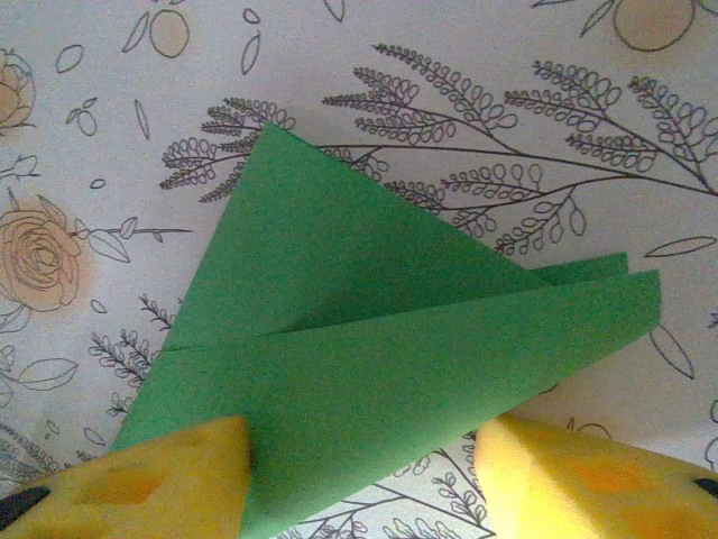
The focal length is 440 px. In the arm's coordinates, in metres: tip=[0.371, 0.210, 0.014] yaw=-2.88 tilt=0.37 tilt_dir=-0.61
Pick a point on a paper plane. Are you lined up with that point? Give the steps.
Paper plane: at (370, 337)
Going straight down, the gripper lands at: (367, 436)
Gap right in the image: about 0.002 m
Gap up in the image: about 0.024 m
Image right, in the arm's axes = (cos(yaw), sin(yaw)) = (cos(-2.88), sin(-2.88)) = (-0.966, -0.259)
Image up, in the arm's axes = (-sin(yaw), cos(yaw)) = (0.259, -0.966)
Move = gap right * image right + gap up * image up = 0.002 * (-0.966, -0.259) + 0.024 * (0.259, -0.966) = (0.004, -0.024) m
New position = tip + move = (0.371, 0.210) + (0.004, -0.024) = (0.375, 0.186) m
Distance to move = sqrt(0.004^2 + (-0.024)^2) = 0.024 m
Lined up (within 0.02 m)? 0.024 >= 0.02, so no
